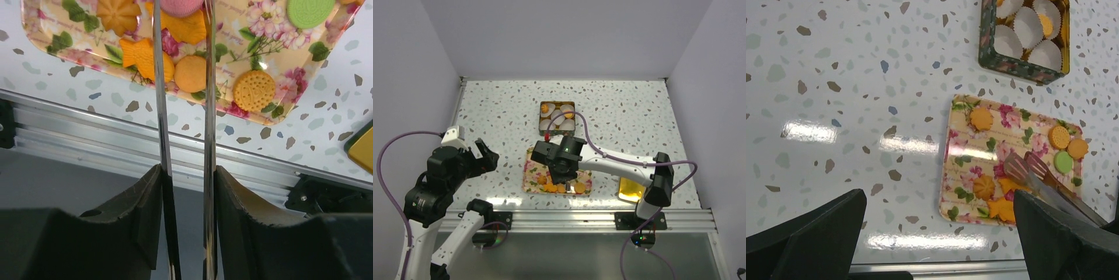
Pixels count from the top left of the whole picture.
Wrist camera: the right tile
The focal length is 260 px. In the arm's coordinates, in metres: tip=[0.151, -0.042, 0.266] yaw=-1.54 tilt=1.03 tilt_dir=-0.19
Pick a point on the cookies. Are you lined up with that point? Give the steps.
Cookies: pixel (981, 118)
Spot straight below the gripper: (886, 190)
Offset right in the picture ≈ 0.152 m
Offset up in the picture ≈ 0.122 m
Picture right, in the arm's axes = (cos(yaw), sin(yaw)) = (cos(-1.54), sin(-1.54)) = (0.031, -1.000)
Picture up, in the arm's axes = (-sin(yaw), cos(yaw)) = (1.000, 0.031)
Move = offset right · picture right + offset up · picture up = 0.152 · (0.031, -1.000) + 0.122 · (1.000, 0.031) = (0.127, -0.148) m
Target = tip + move = (0.151, -0.042) + (0.127, -0.148) = (0.278, -0.190) m
Length of the move = √(0.127² + (-0.148)²) = 0.195 m
Lined up (within 0.02 m)? 0.195 ≥ 0.02, so no
